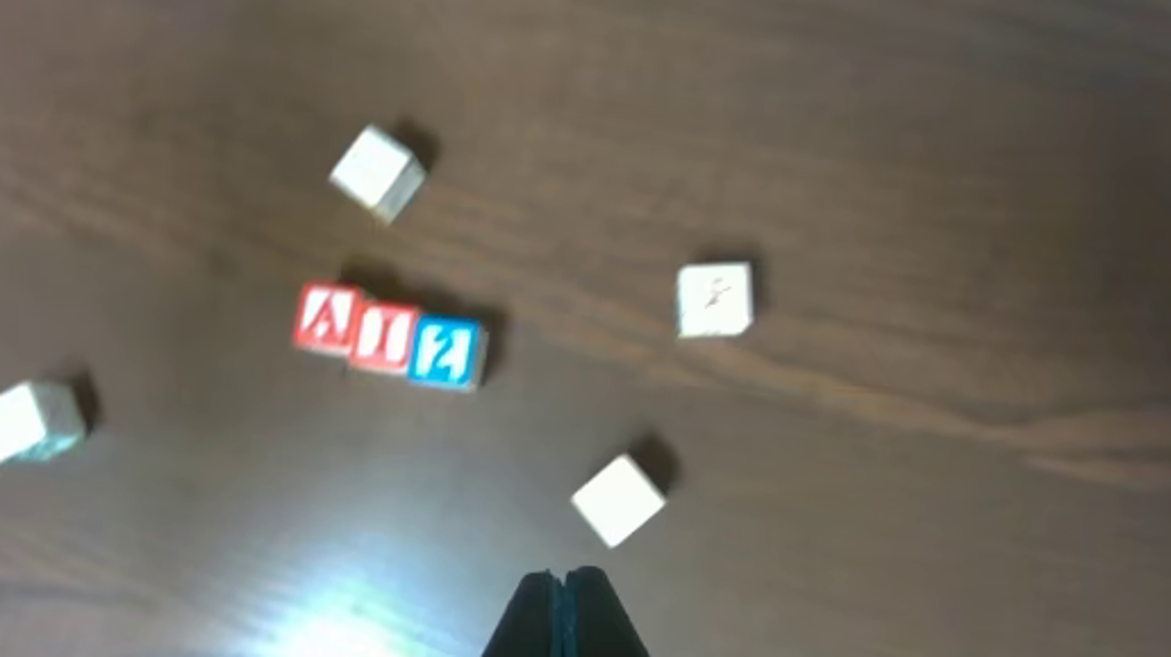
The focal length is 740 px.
Ignoring how they appear in the image, which is smaller: the pale block @ (30, 417) or the red-lettered block @ (380, 355)?
The red-lettered block.
The gripper's maximum opening is 3 inches. Is the blue block @ (451, 337) narrow enough to go between the fingers? Write 1 for yes and 0 for no.
1
The pale block @ (30, 417) stays put; if you carried the blue block @ (451, 337) there, would you move it right or left across the image?
Left.
Find the red-lettered block @ (380, 355) in the image. Is the pale block @ (30, 417) to the right or left of it?
Left.
